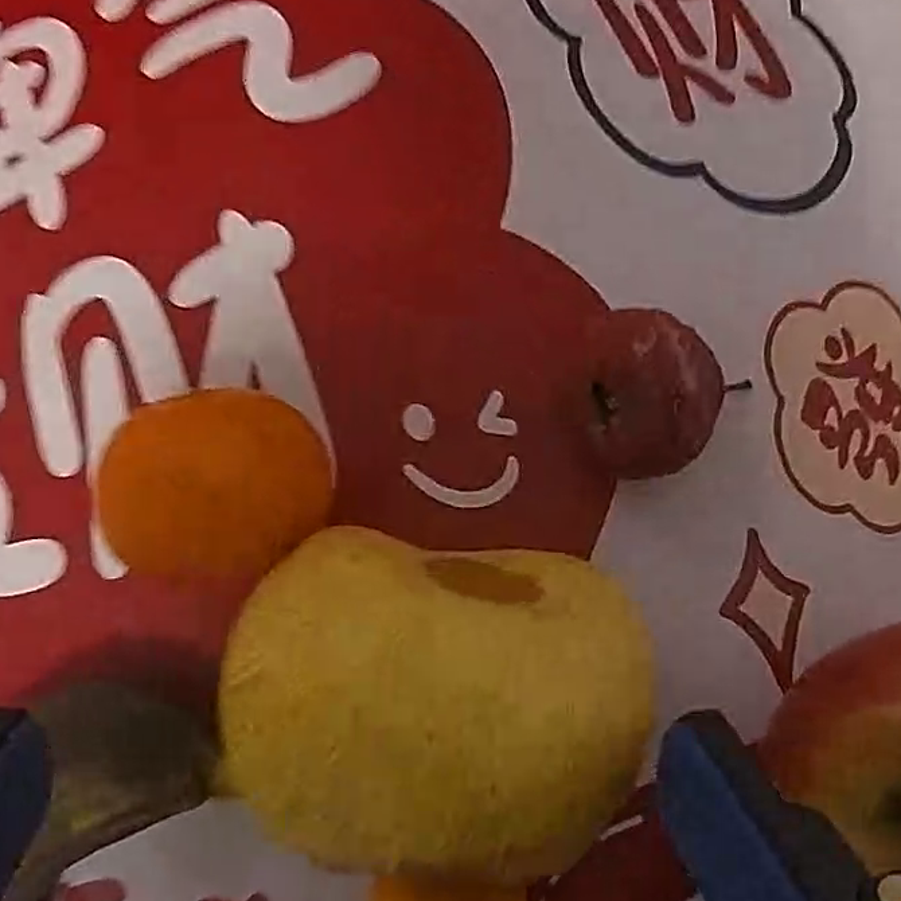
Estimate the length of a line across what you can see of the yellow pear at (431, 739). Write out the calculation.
Real size: about 4.8 cm
Opposite edges: (413, 875), (456, 553)
Size in pixels = sqrt((456 - 413)^2 + (875 - 553)^2) = 325 px
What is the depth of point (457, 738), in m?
0.10
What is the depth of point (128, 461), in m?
0.15
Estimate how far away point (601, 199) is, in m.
0.17
